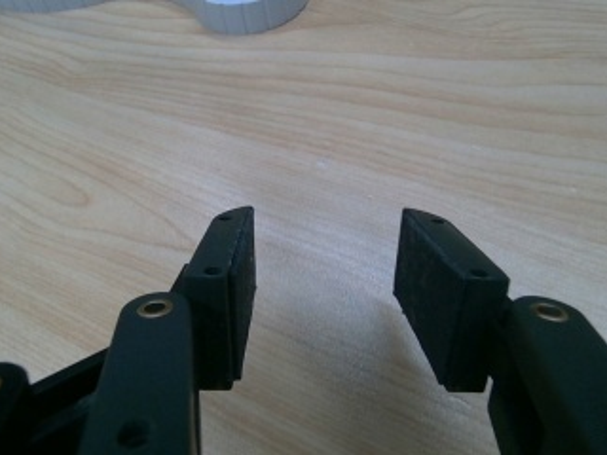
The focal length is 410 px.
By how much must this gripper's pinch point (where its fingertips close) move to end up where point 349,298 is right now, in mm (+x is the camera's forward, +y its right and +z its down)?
(8, 7, 14)

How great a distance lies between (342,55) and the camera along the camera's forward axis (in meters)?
0.179

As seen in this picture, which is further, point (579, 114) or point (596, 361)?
point (579, 114)

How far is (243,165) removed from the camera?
0.496 feet

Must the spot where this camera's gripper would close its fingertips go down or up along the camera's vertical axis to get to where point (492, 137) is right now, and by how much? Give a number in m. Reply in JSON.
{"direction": "up", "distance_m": 0.039}

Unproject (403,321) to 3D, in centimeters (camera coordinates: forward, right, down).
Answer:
(11.6, 2.8, 2.6)

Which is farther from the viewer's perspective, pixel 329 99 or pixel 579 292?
pixel 329 99

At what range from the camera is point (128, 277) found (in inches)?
5.13

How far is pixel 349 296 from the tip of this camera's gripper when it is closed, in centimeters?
1.8

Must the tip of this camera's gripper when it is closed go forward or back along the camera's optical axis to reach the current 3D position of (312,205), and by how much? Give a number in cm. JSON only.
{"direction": "forward", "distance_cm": 2.7}

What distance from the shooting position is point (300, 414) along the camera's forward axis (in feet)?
0.346

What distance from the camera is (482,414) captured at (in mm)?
102

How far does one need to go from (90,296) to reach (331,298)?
7.6cm

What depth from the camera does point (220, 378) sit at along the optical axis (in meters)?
0.077

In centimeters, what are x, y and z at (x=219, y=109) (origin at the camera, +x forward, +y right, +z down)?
(16.8, -3.5, -4.9)

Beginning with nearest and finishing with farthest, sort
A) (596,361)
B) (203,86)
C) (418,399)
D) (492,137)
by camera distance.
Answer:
1. (596,361)
2. (418,399)
3. (492,137)
4. (203,86)

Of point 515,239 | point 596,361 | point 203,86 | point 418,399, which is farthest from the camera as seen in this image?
point 203,86

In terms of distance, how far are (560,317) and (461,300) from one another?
15mm

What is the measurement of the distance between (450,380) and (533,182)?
8.9cm

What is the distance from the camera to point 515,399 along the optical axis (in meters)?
0.064

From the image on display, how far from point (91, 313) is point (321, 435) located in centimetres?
7.7

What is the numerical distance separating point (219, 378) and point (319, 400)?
40mm

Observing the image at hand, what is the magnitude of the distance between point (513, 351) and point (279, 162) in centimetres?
10.5

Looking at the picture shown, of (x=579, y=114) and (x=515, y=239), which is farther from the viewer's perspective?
(x=579, y=114)

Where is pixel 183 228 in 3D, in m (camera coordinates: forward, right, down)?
(0.139, -0.041, 0.000)

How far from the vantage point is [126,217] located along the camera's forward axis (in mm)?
143

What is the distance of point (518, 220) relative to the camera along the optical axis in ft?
0.427
